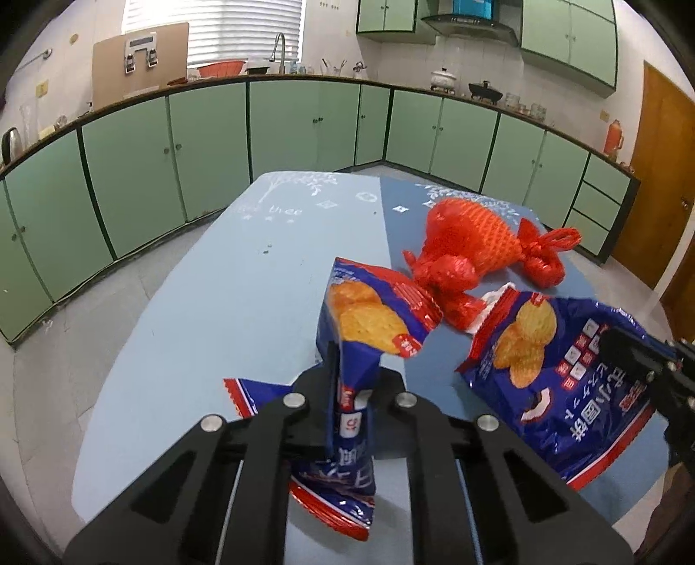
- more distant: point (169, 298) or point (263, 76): point (263, 76)
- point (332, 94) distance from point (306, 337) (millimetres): 1795
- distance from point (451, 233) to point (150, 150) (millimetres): 1290
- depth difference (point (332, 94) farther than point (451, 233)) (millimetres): 1225
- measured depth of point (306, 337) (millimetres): 191
